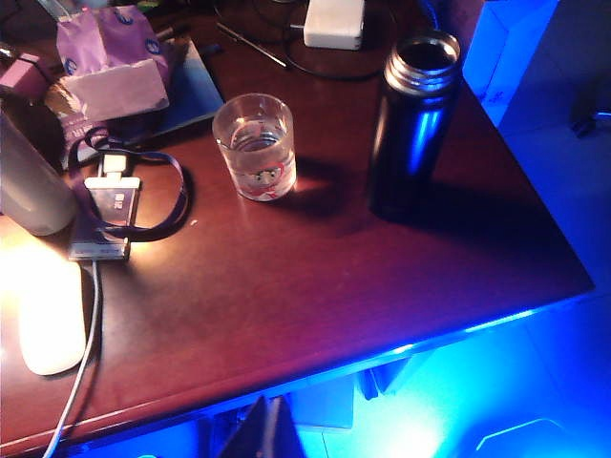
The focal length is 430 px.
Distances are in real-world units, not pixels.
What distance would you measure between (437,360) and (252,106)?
1063 mm

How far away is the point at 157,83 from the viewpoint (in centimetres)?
50.3

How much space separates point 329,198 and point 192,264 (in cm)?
16.7

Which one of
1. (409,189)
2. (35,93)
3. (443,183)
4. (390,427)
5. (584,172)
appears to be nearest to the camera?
(409,189)

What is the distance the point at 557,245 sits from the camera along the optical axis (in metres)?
0.455

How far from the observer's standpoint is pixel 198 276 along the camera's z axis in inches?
17.84

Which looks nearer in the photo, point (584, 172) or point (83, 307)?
point (83, 307)

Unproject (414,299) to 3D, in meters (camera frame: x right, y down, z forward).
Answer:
(0.101, 0.069, 0.433)

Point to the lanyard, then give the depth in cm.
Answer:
[135,196], 50.1 cm

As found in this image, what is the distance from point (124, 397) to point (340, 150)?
347 mm

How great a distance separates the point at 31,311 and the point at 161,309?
0.414 ft

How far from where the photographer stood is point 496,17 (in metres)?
0.627

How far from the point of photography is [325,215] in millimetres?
482

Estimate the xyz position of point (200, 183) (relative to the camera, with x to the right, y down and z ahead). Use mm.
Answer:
(-134, -55, 510)

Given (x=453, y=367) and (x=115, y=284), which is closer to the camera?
(x=115, y=284)

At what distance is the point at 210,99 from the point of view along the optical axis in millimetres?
560

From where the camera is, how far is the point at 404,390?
1.238m

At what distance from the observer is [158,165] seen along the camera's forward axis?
0.524 m
